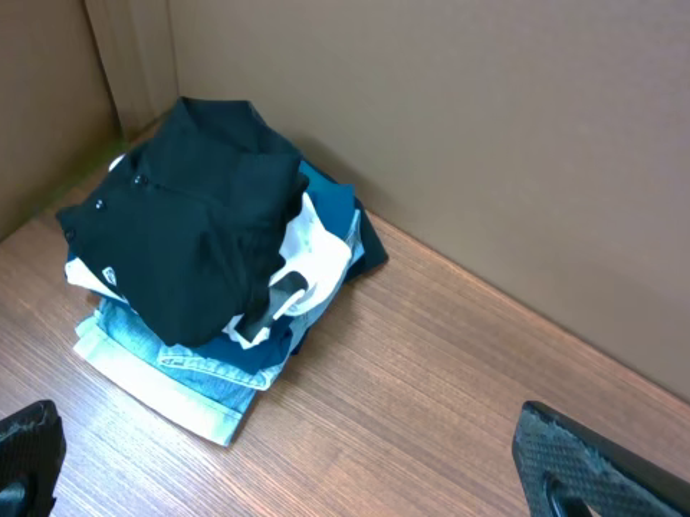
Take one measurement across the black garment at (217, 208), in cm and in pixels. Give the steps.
Actual size ≈ 19.8 cm
Opposite edges: (123, 296), (288, 143)
Size in pixels = √((288 − 123)² + (296 − 143)²) = 225 px
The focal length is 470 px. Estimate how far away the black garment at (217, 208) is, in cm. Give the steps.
Distance from the camera = focal length × actual size / size in pixels = 470 × 19.8 / 225 = 41.4 cm
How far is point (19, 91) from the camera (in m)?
0.509
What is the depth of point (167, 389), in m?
0.473
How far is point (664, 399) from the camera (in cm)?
53.6
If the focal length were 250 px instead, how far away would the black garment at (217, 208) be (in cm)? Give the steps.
Distance from the camera = focal length × actual size / size in pixels = 250 × 19.8 / 225 = 22.0 cm
